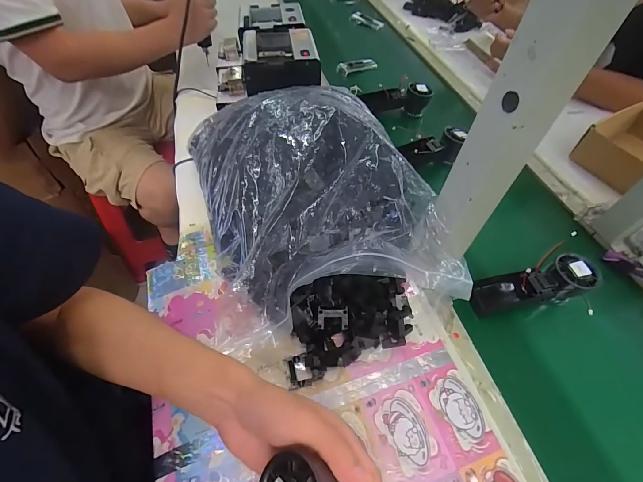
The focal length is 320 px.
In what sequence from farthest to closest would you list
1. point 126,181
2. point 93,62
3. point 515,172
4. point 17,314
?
point 126,181 → point 93,62 → point 515,172 → point 17,314

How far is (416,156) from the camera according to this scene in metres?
0.587

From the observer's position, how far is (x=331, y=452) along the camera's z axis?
214 mm

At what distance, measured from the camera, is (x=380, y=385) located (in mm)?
369

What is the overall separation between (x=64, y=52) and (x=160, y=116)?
1.184 feet

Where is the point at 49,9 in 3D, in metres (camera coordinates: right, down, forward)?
(-0.507, -0.431, 0.605)

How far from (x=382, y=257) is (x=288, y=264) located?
0.110 meters

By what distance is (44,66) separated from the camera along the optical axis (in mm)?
646

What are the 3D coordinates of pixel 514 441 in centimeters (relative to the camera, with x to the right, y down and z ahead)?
(20.8, 21.6, 34.9)

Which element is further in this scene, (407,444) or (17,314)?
(407,444)

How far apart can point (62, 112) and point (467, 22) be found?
3.687 feet

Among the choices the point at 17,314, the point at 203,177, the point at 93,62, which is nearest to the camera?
the point at 17,314

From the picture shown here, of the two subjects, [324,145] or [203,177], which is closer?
[324,145]

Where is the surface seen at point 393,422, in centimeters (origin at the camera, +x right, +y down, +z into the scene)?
(7.7, 19.5, 34.7)

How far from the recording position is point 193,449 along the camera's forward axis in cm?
32.8

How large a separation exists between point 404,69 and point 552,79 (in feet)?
2.460

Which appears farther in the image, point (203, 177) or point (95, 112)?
point (95, 112)

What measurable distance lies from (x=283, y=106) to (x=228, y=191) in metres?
0.143

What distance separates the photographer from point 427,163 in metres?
0.614

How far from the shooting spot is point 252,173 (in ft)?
1.294

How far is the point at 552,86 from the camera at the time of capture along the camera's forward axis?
22.3 cm

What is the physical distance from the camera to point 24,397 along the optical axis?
230 mm

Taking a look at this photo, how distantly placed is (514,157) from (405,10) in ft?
3.767
